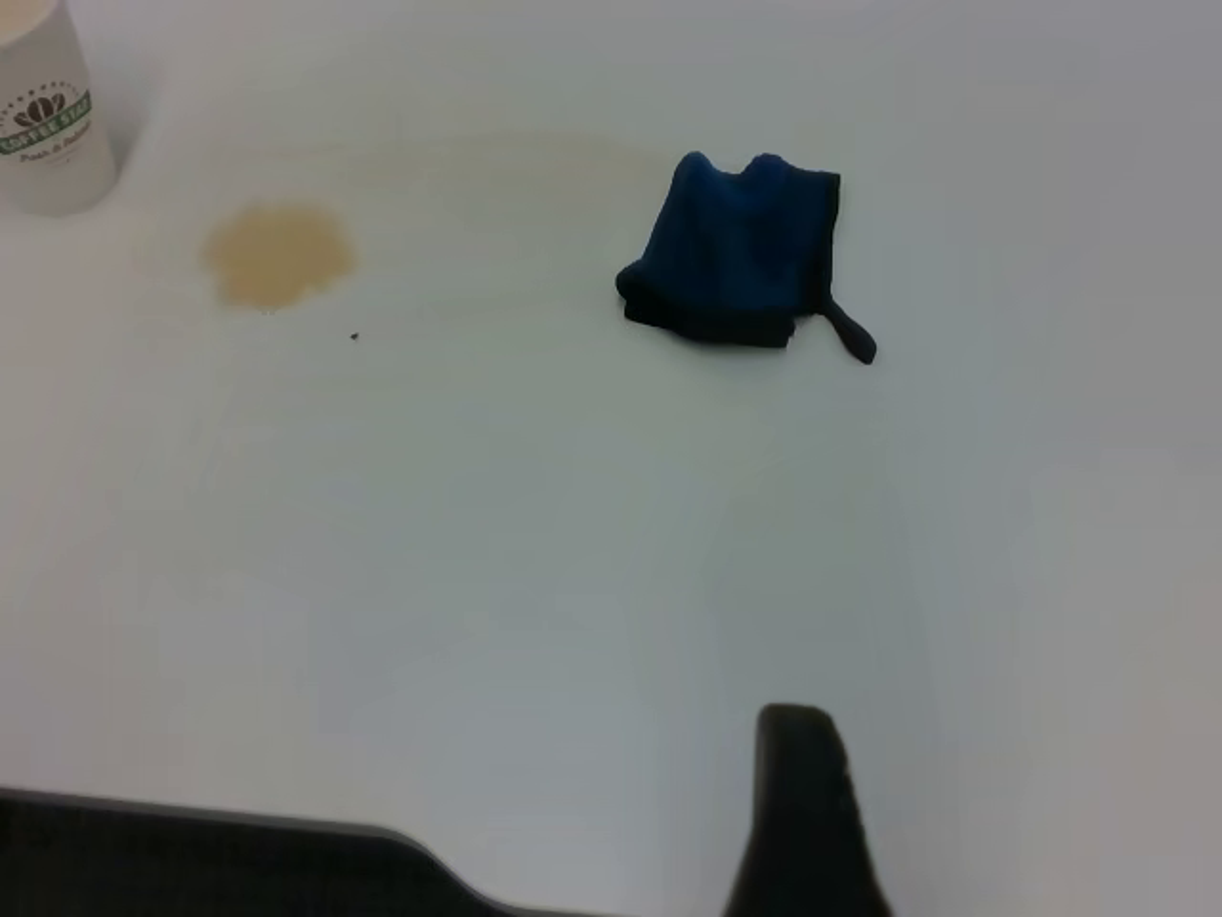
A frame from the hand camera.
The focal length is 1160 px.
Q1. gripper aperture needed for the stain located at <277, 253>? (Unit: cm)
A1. That'd be about 7.3 cm.

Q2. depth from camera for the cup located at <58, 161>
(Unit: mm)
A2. That's 612 mm.

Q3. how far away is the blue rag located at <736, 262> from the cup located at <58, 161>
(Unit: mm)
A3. It's about 357 mm.

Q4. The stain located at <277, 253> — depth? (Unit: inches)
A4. I'd estimate 24.7 in.

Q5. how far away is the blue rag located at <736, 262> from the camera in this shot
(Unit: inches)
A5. I'd estimate 23.8 in.

